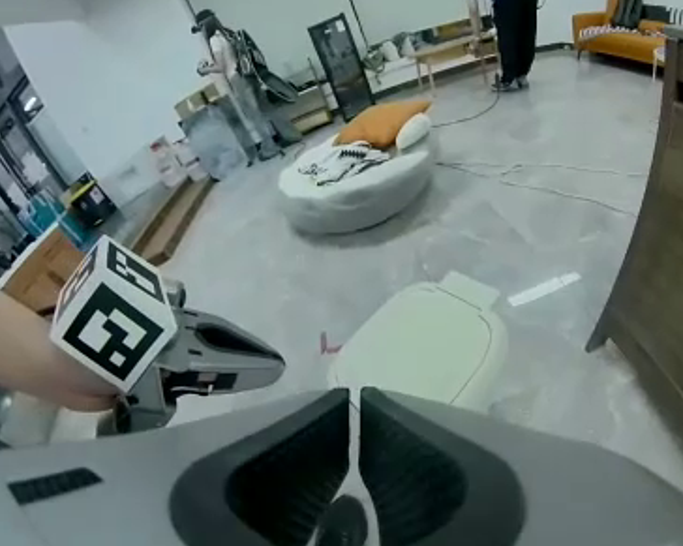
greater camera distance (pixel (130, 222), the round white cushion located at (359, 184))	pixel (130, 222)
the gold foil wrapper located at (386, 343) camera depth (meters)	no gold foil wrapper visible
